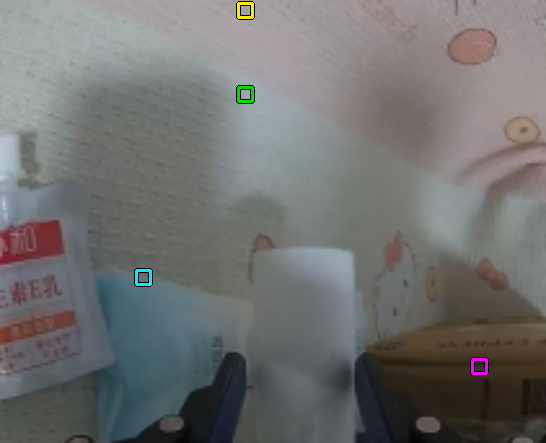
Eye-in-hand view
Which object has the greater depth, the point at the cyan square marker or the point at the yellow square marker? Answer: point at the yellow square marker
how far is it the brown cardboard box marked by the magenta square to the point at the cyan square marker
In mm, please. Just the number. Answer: 245
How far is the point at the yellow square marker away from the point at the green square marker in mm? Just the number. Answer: 65
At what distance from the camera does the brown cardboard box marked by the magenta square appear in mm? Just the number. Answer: 201
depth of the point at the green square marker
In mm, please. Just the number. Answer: 219
